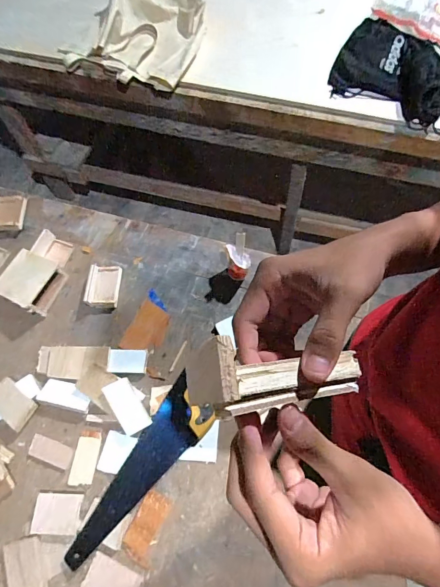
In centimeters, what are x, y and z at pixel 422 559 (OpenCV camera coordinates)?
(12.4, 16.2, 21.8)

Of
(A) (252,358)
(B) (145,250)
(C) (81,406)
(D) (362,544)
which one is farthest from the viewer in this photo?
(B) (145,250)

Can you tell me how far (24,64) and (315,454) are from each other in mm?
1400

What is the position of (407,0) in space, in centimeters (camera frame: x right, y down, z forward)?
(51.4, -79.9, 98.9)

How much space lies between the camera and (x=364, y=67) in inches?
38.73

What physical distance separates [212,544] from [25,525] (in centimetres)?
31.0

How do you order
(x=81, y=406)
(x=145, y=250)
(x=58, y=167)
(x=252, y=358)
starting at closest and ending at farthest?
1. (x=252, y=358)
2. (x=81, y=406)
3. (x=145, y=250)
4. (x=58, y=167)

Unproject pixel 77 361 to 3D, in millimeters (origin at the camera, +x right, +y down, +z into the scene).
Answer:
(-265, 128, 714)

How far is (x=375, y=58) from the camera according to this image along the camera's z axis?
98.5cm

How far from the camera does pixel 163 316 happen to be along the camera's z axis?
0.755 m

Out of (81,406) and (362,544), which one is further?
(81,406)

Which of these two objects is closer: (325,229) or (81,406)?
(81,406)

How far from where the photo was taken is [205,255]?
2.613 feet

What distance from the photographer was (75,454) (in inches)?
26.33

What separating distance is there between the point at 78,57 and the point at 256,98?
0.545 metres

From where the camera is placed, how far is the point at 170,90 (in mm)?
1040

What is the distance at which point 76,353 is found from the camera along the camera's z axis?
2.356ft

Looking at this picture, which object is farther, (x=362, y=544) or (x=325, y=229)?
(x=325, y=229)

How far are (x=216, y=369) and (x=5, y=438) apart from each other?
0.391 metres

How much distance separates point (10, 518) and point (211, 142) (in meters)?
1.109

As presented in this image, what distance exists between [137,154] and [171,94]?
556 mm

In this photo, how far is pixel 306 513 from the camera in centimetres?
25.6

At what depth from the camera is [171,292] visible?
0.773 metres
